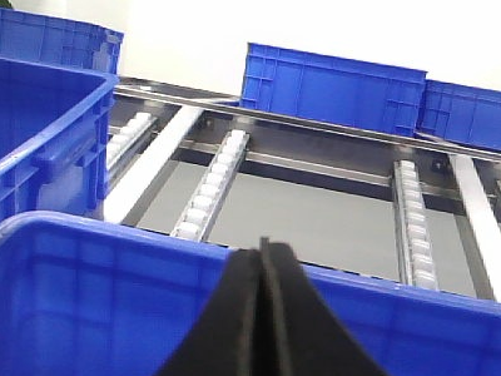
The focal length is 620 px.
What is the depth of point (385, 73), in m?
1.47
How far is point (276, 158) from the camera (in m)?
1.13
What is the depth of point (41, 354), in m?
0.49
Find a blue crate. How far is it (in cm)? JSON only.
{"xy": [287, 82], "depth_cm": 149.2}
